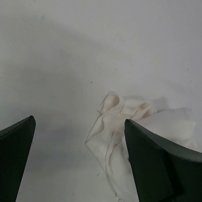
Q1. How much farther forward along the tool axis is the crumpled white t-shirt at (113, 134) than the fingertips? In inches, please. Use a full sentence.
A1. The gripper's remaining advance to be level with the crumpled white t-shirt at (113, 134) is 3.2 inches.

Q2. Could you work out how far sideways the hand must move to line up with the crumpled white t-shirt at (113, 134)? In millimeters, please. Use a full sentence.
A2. The side offset from the fingertips to the crumpled white t-shirt at (113, 134) works out to 62 millimeters right.

